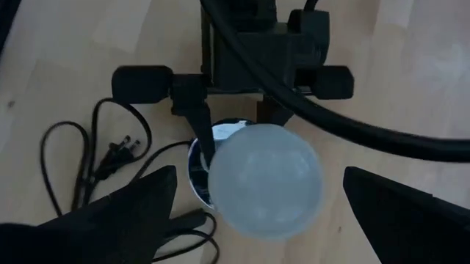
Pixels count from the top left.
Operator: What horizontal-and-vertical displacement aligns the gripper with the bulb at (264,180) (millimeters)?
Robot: right 4, then down 9
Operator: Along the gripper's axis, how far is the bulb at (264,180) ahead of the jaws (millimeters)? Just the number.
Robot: 9
